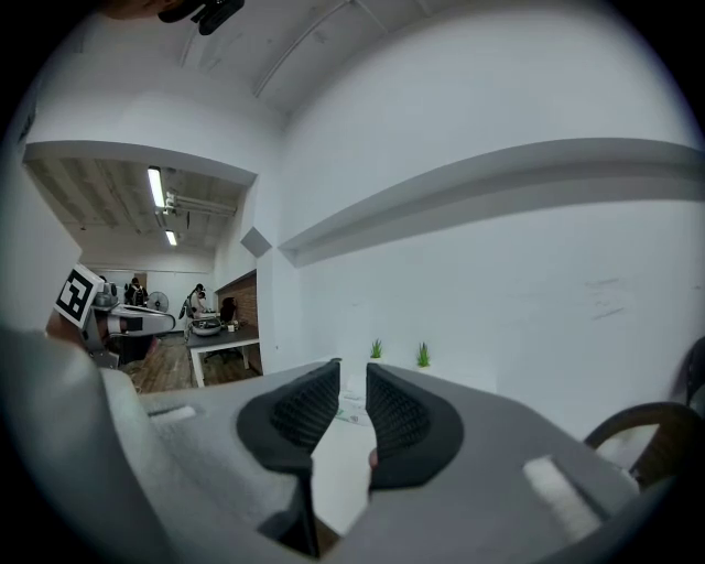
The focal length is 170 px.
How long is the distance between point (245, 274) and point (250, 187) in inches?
47.77

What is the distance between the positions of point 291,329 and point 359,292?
0.686m

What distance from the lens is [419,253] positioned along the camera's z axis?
664mm

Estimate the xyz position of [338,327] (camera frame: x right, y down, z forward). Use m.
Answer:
(-0.084, 0.272, 0.958)

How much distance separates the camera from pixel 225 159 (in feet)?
3.152

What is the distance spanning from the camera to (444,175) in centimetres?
49.1

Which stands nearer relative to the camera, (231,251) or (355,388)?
(355,388)

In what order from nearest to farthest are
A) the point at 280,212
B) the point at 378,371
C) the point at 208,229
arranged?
the point at 378,371, the point at 280,212, the point at 208,229

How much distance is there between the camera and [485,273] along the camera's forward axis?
1.628 ft

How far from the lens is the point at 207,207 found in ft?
8.195

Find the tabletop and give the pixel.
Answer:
(337, 464)

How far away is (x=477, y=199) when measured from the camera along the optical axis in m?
0.506

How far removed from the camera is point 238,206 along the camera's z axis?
108.08 inches

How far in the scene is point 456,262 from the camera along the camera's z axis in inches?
22.23

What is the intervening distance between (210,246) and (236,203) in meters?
3.471

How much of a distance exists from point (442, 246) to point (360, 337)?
58.9cm

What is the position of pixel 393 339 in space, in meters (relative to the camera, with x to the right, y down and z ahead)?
(0.186, 0.265, 0.723)

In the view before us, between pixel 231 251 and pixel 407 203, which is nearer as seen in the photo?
pixel 407 203
